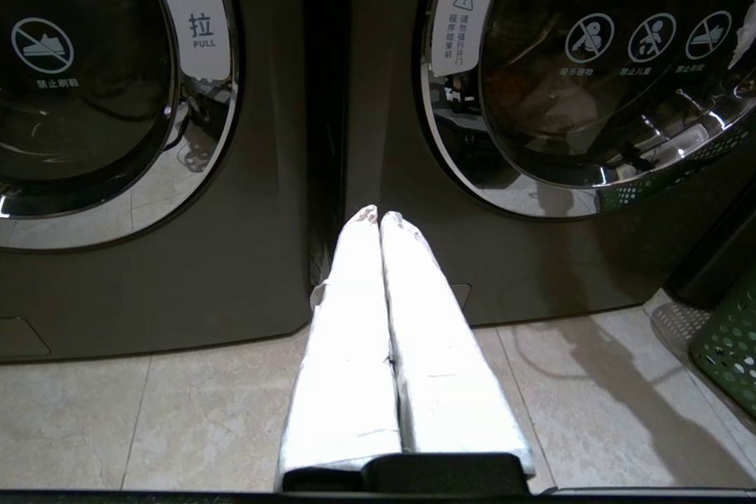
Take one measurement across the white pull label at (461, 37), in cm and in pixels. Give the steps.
Real size: about 5.6 cm
Edge pixels: (432, 33), (481, 40)
Size in the image = sqrt((481 - 432)^2 + (40 - 33)^2) = 49 px
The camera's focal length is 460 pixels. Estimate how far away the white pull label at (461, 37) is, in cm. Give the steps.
Depth = focal length * real size / size in the image = 460 * 5.6 / 49 = 52.6 cm
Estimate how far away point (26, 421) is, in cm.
78.3
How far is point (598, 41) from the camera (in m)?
0.527
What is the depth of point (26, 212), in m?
0.592
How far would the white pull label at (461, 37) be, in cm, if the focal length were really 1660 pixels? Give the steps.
Depth = focal length * real size / size in the image = 1660 * 5.6 / 49 = 189.7 cm
